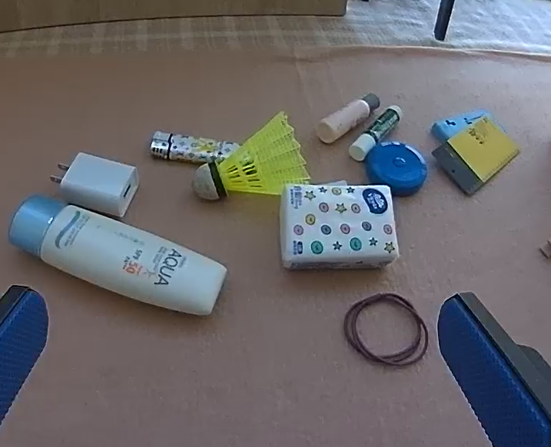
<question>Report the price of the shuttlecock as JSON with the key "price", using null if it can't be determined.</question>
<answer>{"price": null}</answer>
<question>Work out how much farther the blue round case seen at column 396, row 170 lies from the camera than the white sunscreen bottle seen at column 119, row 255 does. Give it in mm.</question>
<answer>87</answer>
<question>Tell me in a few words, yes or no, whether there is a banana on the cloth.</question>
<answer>No, there's no banana.</answer>
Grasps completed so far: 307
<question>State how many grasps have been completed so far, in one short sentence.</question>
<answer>So far, 307 grasps have been completed.</answer>
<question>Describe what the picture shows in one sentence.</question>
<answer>Small everyday items, including a sunscreen bottle, a charger, a yellow shuttlecock, a tissue pack and a hair tie, lie on a pinkish cloth between two blue gripper fingers.</answer>
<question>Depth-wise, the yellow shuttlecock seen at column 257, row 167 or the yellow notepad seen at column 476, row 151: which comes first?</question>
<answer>yellow shuttlecock</answer>
